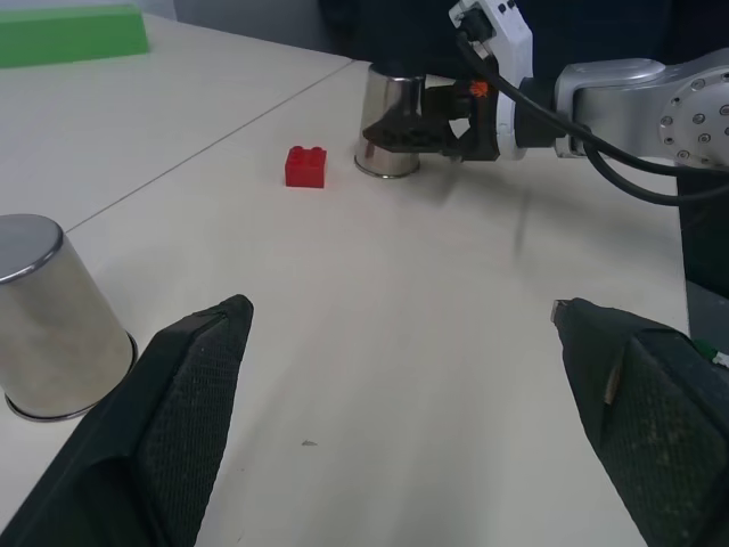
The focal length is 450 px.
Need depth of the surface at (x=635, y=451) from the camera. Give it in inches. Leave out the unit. 2.8
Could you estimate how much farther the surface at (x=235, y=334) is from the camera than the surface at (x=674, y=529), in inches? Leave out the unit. 1.2
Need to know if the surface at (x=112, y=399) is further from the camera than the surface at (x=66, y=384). No
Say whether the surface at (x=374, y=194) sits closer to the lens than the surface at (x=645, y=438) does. No
